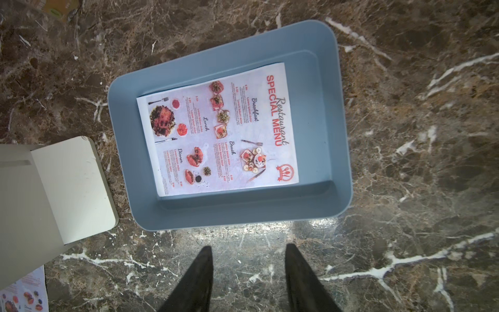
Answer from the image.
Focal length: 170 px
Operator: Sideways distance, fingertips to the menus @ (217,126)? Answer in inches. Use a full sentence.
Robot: Relative to the jaws, the side-to-side position of the menus @ (217,126) is 1.7 inches to the left.
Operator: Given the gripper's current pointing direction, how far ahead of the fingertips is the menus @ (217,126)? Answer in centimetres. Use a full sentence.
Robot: The forward distance from the fingertips along the approach axis to the menus @ (217,126) is 16.1 centimetres.
